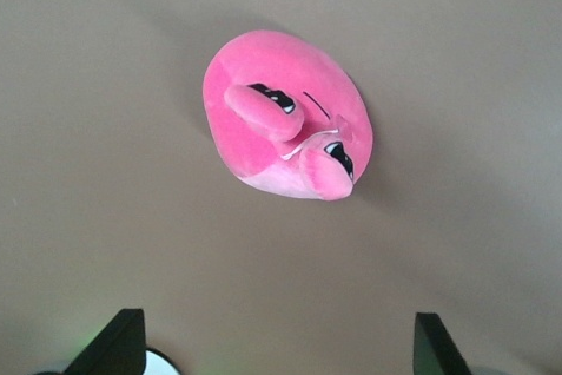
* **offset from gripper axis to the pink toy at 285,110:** left: 7 millimeters / up: 89 millimeters
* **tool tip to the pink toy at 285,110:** 202 millimeters
